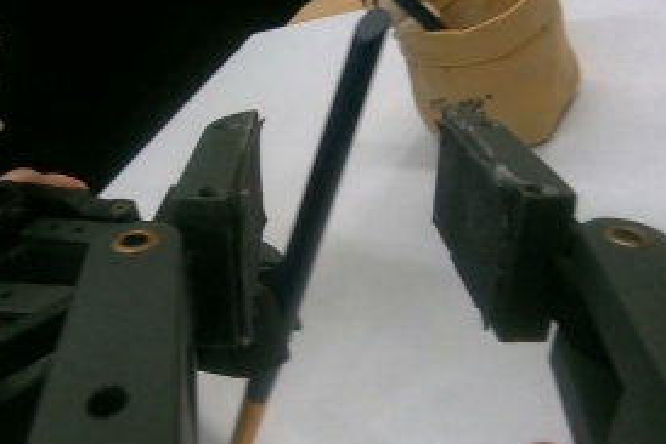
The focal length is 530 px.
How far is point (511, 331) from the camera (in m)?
0.09
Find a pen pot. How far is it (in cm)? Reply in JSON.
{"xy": [494, 64], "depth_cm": 24.0}
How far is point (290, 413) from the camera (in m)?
0.23
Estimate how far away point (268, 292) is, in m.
0.12
